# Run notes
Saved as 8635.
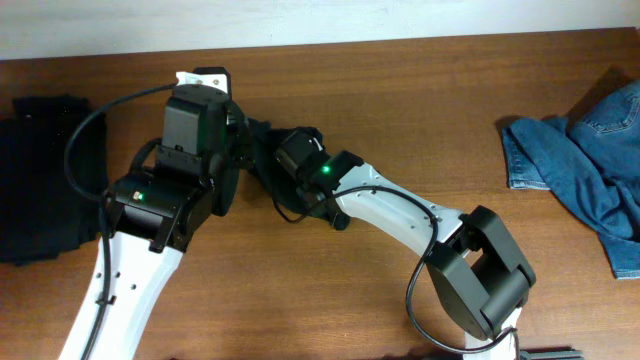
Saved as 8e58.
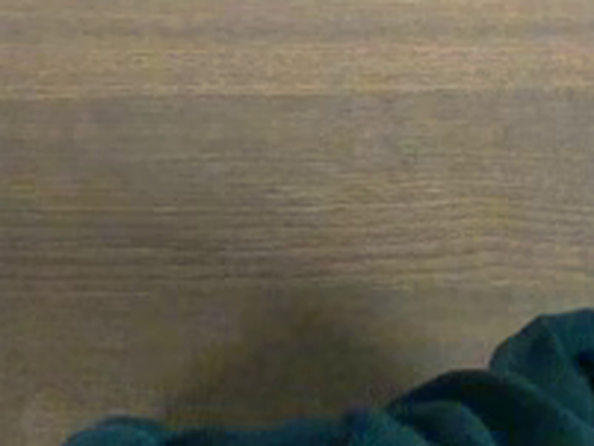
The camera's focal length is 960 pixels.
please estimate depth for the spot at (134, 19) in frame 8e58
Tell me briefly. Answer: Somewhere near 49.7 cm.
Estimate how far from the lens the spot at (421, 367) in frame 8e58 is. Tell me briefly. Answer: Roughly 43.4 cm from the viewpoint.
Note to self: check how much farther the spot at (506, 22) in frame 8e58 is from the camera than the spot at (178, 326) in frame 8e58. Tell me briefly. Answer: 9.0 cm more distance.
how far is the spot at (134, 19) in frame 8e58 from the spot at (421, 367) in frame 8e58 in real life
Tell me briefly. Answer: Looks like 23.0 cm.
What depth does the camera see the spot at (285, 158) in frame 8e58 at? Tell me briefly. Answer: It's roughly 47.1 cm from the lens.
